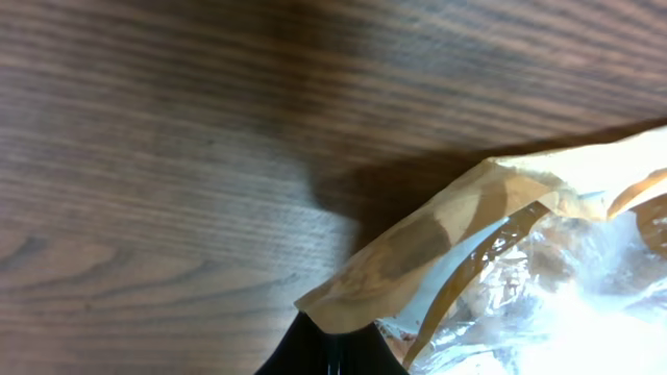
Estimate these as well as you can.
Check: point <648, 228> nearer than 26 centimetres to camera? yes
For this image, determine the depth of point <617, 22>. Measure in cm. approx. 8.6 centimetres
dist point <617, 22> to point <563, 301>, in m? approx. 0.095 metres
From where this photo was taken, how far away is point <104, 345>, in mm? approx. 156 millimetres
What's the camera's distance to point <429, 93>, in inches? approx. 3.7 inches
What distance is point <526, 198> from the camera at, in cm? approx. 10.1 centimetres
